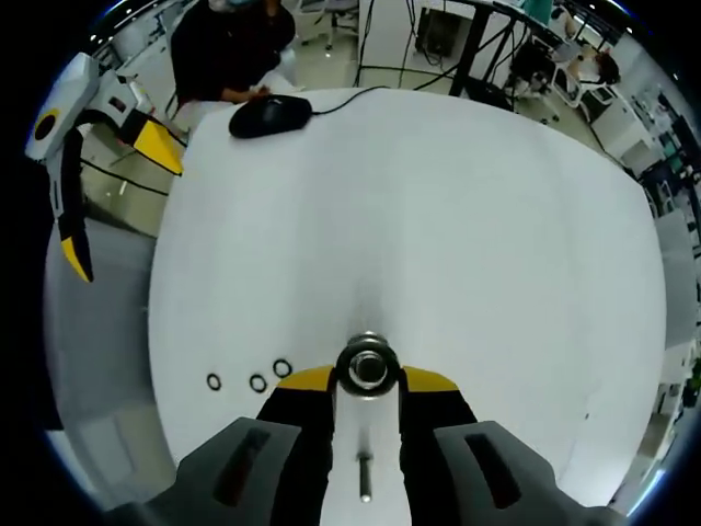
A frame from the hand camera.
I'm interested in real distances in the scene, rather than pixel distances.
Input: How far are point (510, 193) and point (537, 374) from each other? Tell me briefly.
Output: Straight line: 205 millimetres.
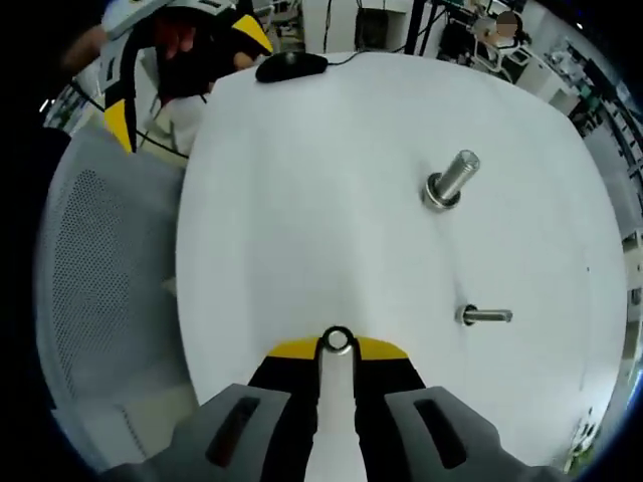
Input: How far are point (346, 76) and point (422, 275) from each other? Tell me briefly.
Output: Straight line: 287 millimetres.
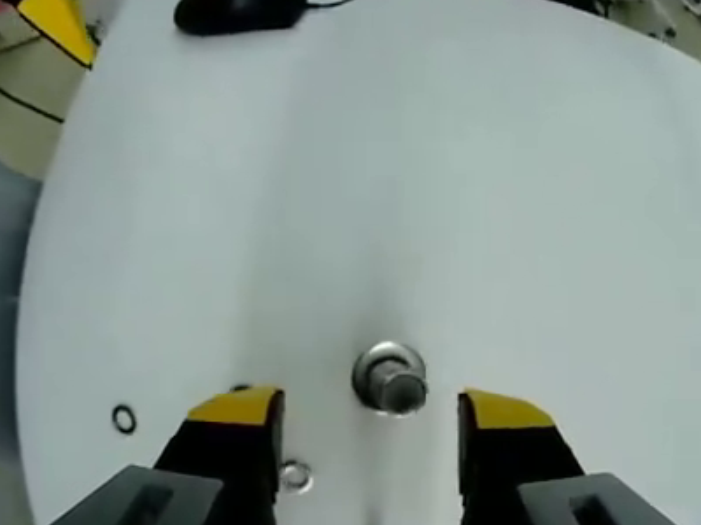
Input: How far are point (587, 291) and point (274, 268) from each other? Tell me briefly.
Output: Straight line: 189 millimetres.
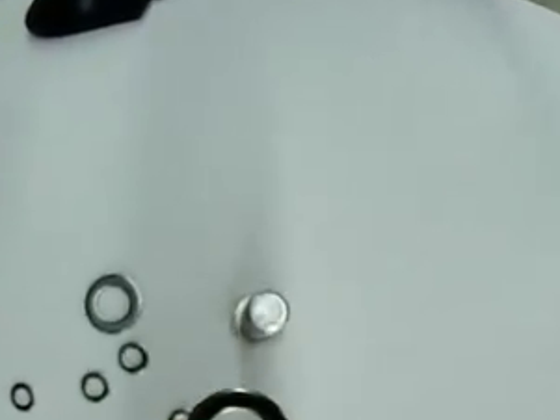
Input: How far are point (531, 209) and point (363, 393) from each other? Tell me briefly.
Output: Straight line: 197 millimetres.
